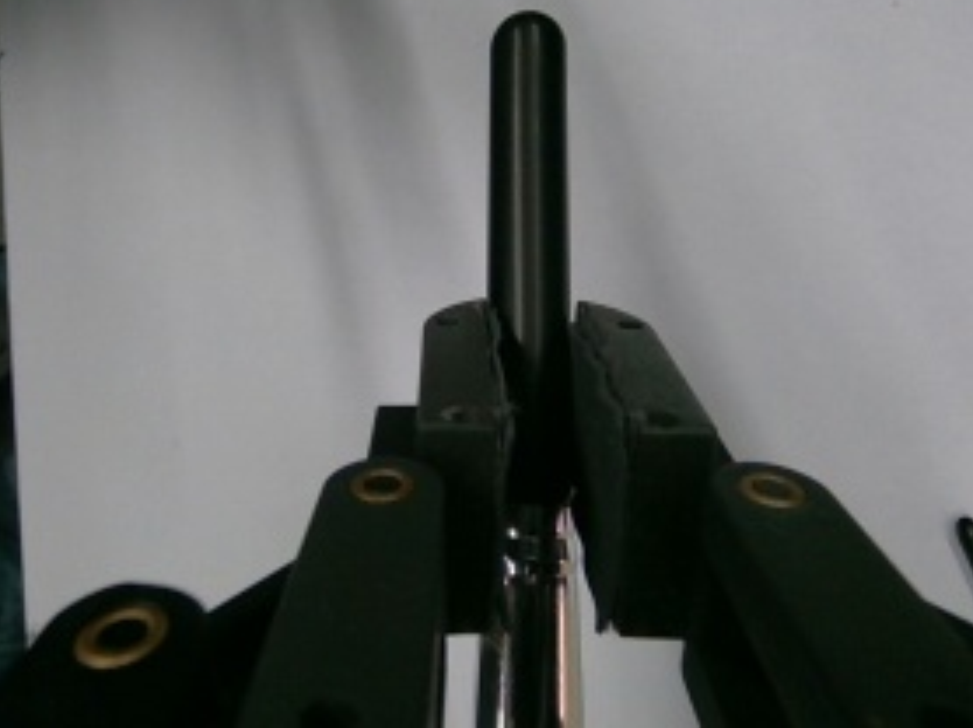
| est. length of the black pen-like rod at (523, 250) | 2.4 inches. |
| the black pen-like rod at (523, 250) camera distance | 3.6 inches. |
